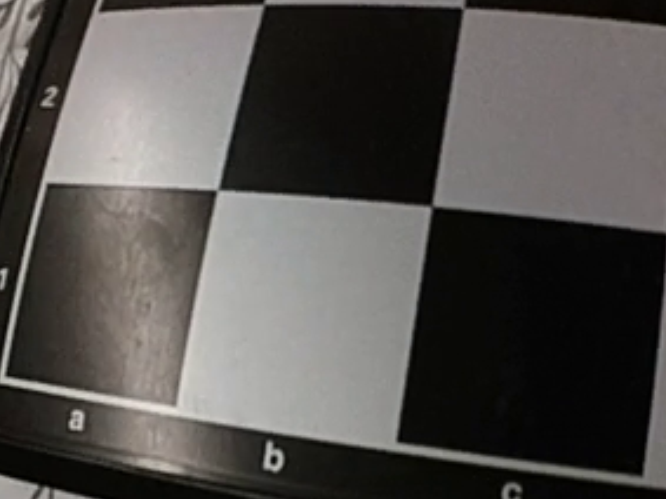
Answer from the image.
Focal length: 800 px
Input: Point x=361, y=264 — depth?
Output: 11.8 cm
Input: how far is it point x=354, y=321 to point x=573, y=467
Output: 3.8 cm
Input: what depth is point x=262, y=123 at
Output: 12.9 cm
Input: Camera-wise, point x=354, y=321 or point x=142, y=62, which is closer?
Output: point x=354, y=321
